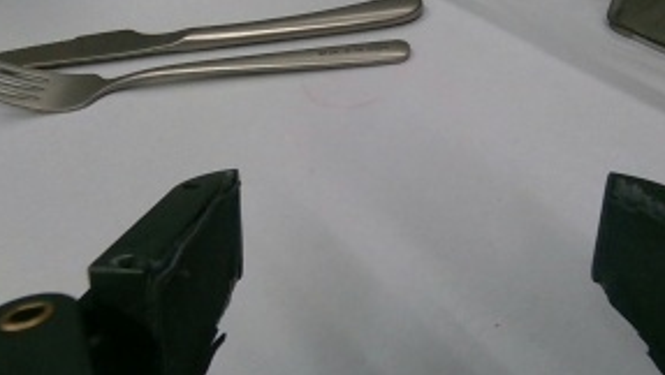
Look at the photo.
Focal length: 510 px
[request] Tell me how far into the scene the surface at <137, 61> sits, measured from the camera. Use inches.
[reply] 9.1 inches
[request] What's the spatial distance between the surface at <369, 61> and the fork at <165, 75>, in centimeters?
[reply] 8.7 centimeters
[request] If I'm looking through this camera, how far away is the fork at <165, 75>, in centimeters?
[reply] 21.8 centimeters
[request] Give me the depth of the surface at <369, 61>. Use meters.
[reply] 0.207 meters
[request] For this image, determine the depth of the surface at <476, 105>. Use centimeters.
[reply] 18.5 centimeters
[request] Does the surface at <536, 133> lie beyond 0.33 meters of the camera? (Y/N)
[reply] N
